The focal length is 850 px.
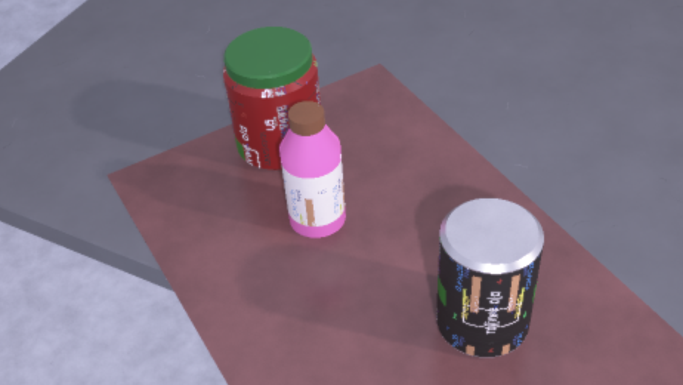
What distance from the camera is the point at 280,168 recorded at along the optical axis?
828 mm

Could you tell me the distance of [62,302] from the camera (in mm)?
1883

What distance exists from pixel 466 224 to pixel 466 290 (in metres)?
0.05

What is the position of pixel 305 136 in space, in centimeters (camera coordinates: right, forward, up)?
(-3.0, 70.2, 4.6)

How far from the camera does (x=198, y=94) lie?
36.81 inches

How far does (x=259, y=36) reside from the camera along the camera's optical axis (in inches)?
31.59

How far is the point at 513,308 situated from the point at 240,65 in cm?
33.0

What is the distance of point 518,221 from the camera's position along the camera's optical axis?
620mm

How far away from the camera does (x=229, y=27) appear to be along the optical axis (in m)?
1.03

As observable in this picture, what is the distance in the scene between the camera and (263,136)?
0.80 meters

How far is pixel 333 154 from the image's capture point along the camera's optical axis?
0.71m

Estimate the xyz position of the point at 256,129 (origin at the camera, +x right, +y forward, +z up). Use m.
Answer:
(-0.081, 0.797, 0.059)

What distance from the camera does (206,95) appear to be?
93.2cm

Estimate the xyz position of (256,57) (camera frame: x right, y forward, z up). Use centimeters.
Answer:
(-7.9, 77.8, 12.4)

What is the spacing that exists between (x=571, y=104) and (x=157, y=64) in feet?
1.52
